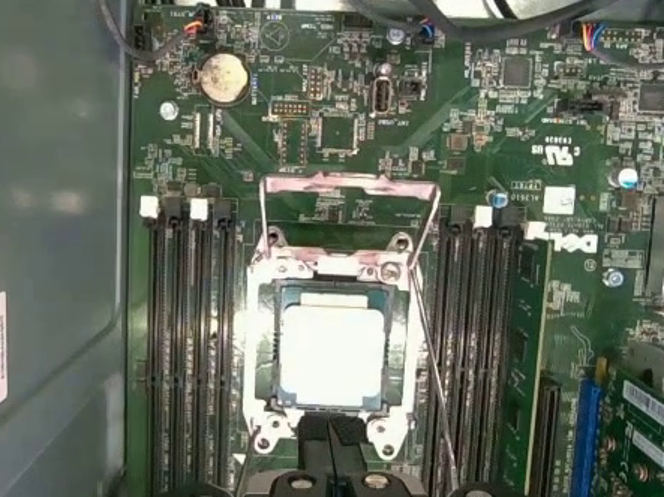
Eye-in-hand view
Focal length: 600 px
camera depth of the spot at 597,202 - 26.4cm
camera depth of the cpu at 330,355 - 26.1cm
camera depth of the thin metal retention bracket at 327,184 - 25.6cm
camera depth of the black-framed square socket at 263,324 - 26.4cm
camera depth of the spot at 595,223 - 26.6cm
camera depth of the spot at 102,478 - 26.2cm
